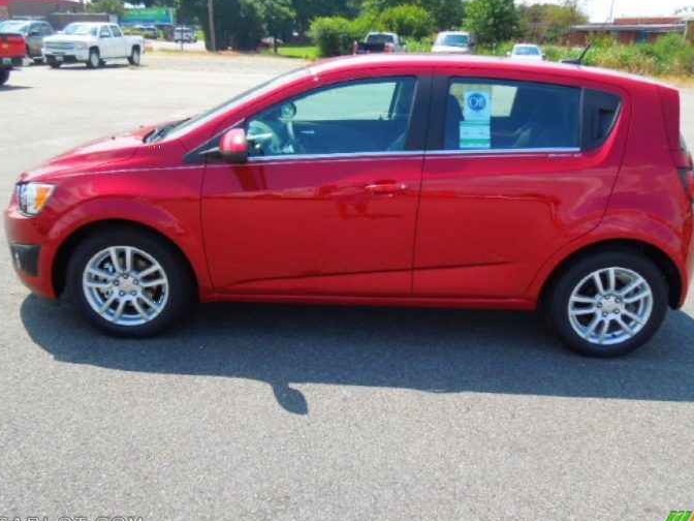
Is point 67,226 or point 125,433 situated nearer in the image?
point 125,433

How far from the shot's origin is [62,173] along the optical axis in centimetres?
417

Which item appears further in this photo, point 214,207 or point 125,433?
point 214,207

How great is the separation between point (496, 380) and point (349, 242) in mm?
1175

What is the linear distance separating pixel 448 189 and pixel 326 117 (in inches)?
35.4

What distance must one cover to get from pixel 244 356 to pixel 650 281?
249 centimetres

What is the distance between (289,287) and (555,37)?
5202 cm

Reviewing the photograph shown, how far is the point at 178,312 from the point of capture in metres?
4.26

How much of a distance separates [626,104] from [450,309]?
5.93 ft

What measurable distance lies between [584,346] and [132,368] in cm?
271

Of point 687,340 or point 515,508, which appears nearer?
point 515,508

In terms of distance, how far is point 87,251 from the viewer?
4.16m

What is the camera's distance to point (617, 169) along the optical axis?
3957mm

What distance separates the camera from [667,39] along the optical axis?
33.8 meters

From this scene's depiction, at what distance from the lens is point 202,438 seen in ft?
10.8

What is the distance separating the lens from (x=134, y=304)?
4.25 meters

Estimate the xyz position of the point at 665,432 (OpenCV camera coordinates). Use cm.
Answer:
(162, 88, 346)

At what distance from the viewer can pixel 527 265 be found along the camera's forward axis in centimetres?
409

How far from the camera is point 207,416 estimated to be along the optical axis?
349cm

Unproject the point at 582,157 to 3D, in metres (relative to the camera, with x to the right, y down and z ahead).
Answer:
(1.39, -0.60, 3.98)

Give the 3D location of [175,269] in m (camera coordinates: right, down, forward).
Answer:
(-1.05, 0.05, 4.17)
